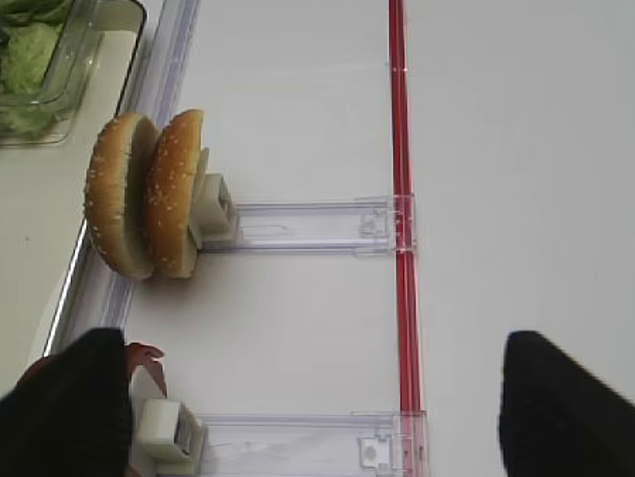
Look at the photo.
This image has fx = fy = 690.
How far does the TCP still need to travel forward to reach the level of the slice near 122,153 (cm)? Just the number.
22.2

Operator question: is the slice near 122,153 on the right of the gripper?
nope

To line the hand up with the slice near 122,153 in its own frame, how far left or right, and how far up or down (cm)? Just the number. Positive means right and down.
-9.3, 3.2

